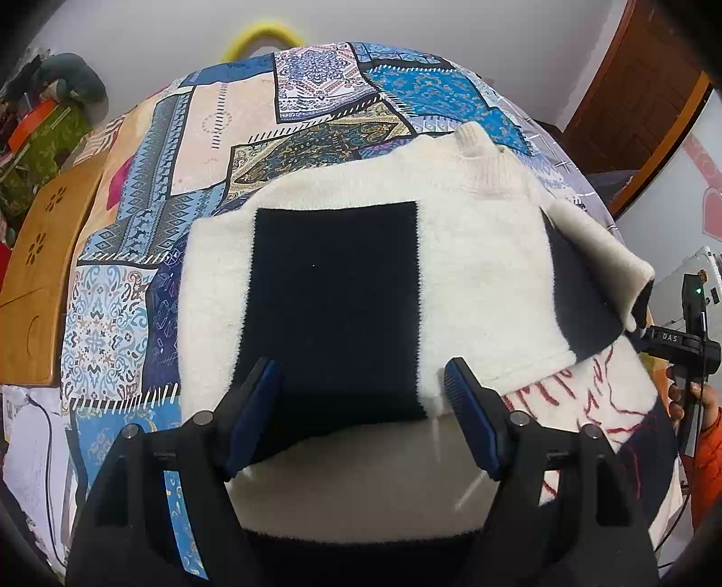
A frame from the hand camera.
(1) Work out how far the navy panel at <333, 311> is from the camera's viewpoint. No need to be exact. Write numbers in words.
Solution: fifteen centimetres
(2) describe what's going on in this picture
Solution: a black gripper is over a partly folded cream and dark navy knit garment on a patchwork-patterned bedspread, with another handheld gripper at the right and some clutter at the left.
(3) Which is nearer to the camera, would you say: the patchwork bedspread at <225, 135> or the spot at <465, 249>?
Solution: the spot at <465, 249>
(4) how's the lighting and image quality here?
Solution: bright and fairly clear, with dark corners
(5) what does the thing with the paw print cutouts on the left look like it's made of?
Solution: it looks like it's made of wood.
